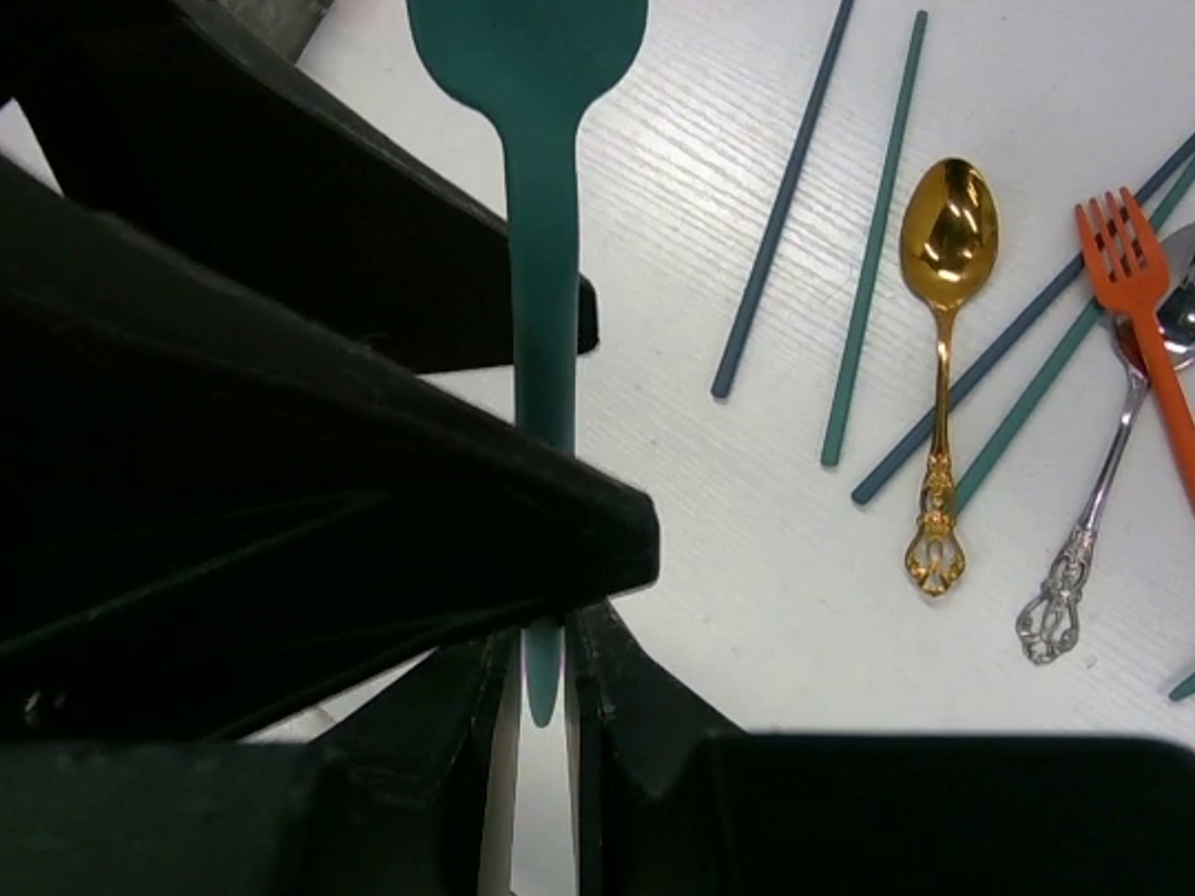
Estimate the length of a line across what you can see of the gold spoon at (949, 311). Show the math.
Actual span ≈ 16.0 cm
Edges: (949, 160), (949, 589)
Span in the image = 589 - 160 = 429 px
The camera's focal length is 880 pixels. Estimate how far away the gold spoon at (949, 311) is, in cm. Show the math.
Depth = focal length · actual span / span in the image = 880 · 16.0 / 429 = 32.8 cm
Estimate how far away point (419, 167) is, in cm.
13.3
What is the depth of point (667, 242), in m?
0.375
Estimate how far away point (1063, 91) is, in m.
0.330
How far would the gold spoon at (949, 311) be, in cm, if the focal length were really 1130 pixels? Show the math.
Depth = focal length · actual span / span in the image = 1130 · 16.0 / 429 = 42.1 cm
